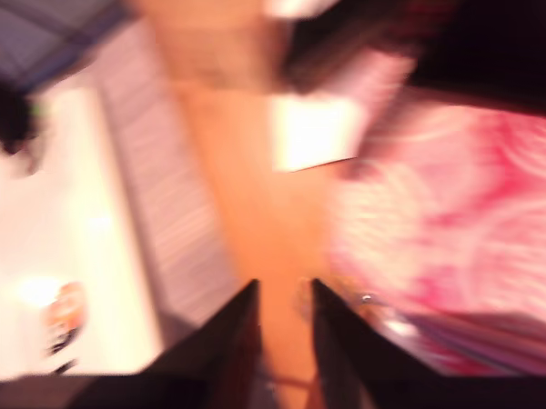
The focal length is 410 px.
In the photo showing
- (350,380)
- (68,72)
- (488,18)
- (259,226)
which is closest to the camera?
(350,380)

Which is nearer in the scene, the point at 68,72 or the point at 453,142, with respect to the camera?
the point at 453,142

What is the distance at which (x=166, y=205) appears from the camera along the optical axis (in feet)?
1.045

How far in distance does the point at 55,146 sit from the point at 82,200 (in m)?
0.093

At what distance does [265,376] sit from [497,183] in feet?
0.531

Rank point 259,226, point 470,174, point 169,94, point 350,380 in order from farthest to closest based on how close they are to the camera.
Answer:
point 169,94, point 259,226, point 470,174, point 350,380

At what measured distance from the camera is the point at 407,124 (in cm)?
25.8

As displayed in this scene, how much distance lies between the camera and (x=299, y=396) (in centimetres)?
21.2

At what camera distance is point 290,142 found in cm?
29.4

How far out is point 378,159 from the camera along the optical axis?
0.839ft

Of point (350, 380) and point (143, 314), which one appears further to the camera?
point (143, 314)

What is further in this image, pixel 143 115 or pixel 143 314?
pixel 143 115

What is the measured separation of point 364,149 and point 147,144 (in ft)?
0.643

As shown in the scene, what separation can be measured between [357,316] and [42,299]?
0.306 meters

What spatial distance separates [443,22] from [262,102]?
21.1 cm

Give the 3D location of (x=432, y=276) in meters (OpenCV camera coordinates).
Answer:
(0.082, 0.037, 0.210)

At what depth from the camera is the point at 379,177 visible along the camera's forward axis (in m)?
0.250

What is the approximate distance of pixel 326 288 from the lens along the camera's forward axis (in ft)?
0.400

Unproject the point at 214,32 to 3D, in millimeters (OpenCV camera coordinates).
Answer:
(-57, -166, 400)

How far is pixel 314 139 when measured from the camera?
0.285 metres

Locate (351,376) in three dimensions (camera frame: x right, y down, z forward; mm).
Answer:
(16, 34, 82)

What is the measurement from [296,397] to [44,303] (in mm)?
223

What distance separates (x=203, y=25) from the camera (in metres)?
0.414
